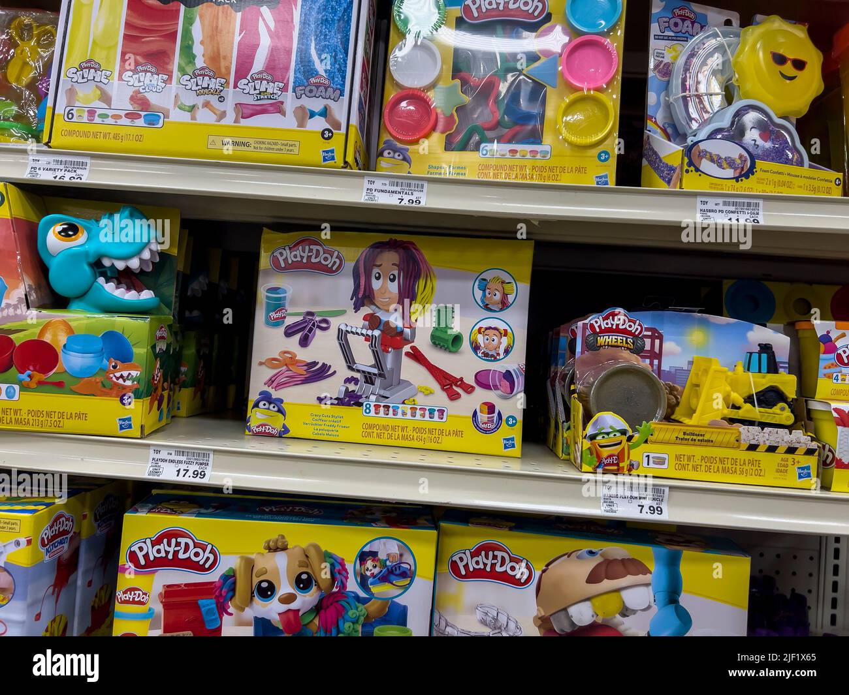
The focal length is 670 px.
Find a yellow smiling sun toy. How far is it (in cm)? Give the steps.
Position in the image: (778, 66)
Opposite edges: (754, 25), (805, 111)
Size in pixels = sqrt((805 - 754)**2 + (111 - 25)**2) = 100 px
True size ~ 9.8 cm
Depth = focal length * true size / size in pixels = 670 * 9.8 / 100 = 65.7 cm
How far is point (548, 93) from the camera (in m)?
0.65
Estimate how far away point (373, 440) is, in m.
0.66
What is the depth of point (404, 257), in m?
0.67
